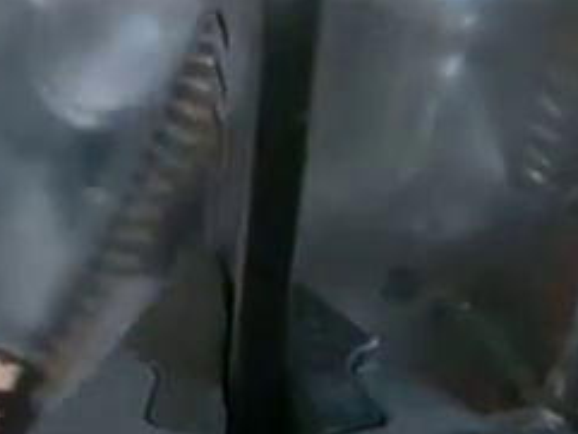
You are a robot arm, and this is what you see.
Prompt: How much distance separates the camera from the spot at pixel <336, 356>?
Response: 0.076 meters

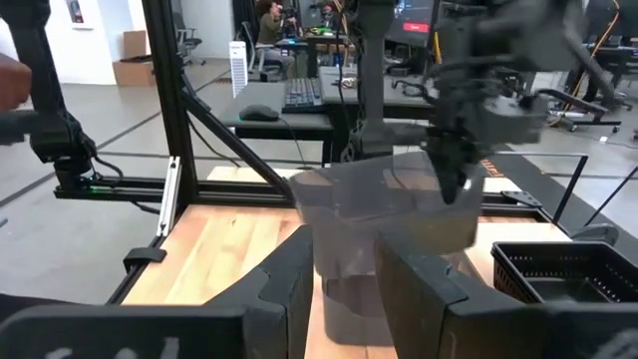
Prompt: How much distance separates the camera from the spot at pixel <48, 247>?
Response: 1.738 meters

